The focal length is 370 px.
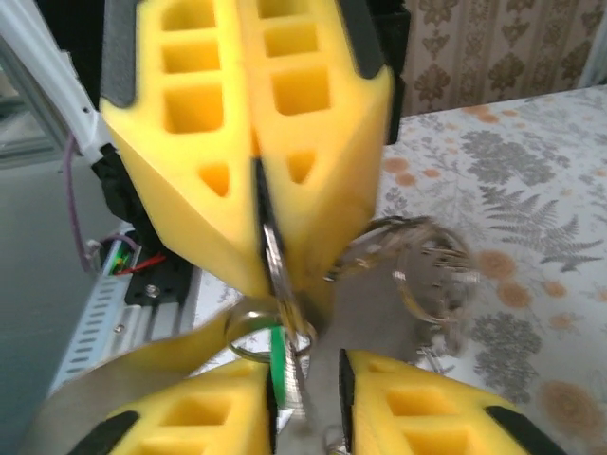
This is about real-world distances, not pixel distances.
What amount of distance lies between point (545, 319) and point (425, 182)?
0.233 m

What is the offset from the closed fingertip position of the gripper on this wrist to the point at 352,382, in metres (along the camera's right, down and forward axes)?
(0.008, -0.005, -0.020)

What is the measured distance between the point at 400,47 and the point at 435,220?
0.357m

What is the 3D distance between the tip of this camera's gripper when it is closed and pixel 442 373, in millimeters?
259

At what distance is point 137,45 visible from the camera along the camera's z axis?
0.222 ft

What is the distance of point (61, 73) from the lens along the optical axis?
0.331m

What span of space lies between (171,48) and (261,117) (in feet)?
0.079

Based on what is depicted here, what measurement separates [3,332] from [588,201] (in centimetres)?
69.0

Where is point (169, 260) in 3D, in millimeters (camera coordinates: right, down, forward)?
(-165, 40, 446)

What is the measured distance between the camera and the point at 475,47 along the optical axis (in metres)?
0.666

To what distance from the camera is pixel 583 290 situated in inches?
13.78

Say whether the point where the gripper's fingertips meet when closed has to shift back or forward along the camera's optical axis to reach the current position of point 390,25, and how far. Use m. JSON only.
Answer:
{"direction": "forward", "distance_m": 0.019}

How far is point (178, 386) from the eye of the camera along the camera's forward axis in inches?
2.87

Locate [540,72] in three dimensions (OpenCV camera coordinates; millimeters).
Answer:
(451, -298, 706)

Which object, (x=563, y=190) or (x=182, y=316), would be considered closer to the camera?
(x=182, y=316)

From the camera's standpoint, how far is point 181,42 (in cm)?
6.8

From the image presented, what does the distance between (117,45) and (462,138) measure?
0.590 metres

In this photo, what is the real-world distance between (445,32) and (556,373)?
22.79 inches

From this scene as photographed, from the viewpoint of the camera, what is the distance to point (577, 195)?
447 mm

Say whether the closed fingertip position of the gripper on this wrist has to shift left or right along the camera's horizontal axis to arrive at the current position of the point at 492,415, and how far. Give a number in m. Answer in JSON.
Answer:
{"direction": "right", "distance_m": 0.030}

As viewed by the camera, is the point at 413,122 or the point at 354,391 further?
the point at 413,122

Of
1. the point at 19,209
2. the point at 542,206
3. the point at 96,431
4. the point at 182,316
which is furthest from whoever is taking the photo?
the point at 19,209

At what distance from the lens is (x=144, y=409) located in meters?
0.065

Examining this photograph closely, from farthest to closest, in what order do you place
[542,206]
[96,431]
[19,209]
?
[19,209], [542,206], [96,431]

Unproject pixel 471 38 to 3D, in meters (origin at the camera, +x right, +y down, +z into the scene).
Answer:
(0.296, -0.337, 0.654)

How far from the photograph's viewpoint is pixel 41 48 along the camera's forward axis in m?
0.321
